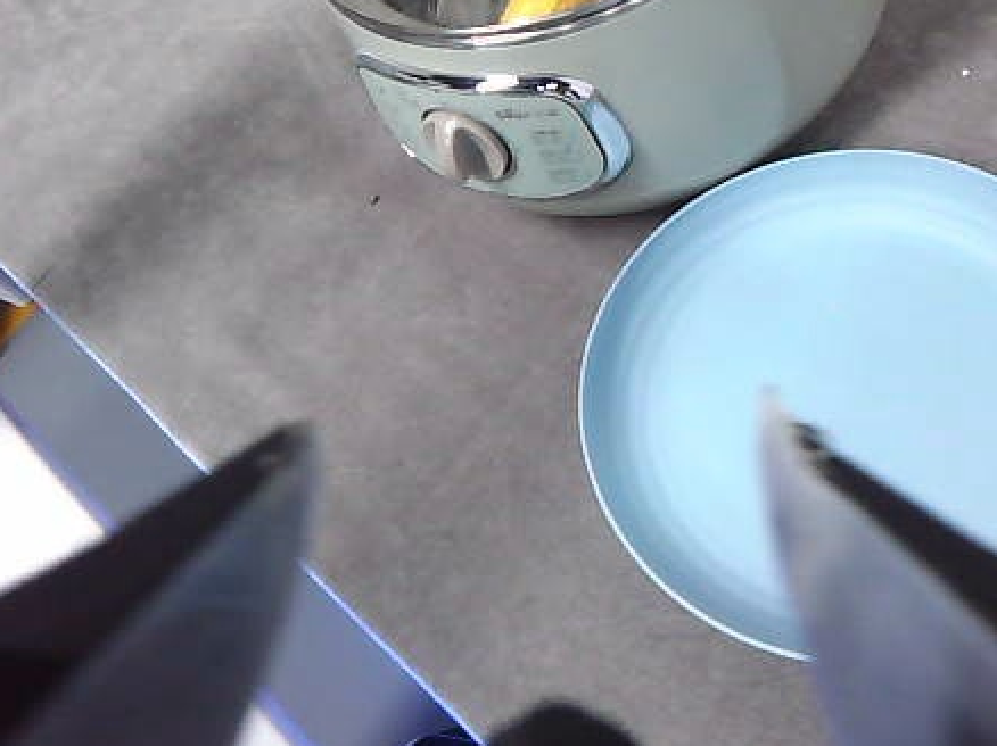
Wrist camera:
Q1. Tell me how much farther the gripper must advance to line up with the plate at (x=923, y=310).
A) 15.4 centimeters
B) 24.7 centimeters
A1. B

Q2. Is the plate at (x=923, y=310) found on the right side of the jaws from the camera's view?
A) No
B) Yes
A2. B

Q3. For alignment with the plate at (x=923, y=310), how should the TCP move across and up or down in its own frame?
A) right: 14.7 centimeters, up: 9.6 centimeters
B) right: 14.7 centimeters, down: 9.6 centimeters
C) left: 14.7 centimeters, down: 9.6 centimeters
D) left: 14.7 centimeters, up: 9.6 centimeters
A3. B

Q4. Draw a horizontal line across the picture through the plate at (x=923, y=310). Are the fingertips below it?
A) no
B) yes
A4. B

